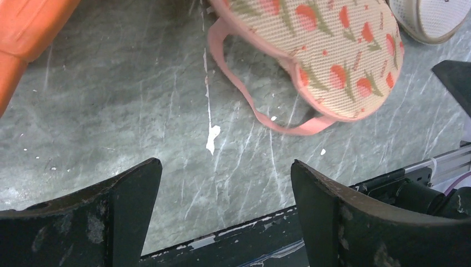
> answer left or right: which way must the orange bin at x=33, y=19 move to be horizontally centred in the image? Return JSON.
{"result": "right"}
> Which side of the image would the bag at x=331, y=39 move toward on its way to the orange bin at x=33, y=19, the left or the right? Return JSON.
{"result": "left"}
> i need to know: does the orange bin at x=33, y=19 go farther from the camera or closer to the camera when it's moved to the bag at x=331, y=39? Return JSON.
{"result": "farther"}
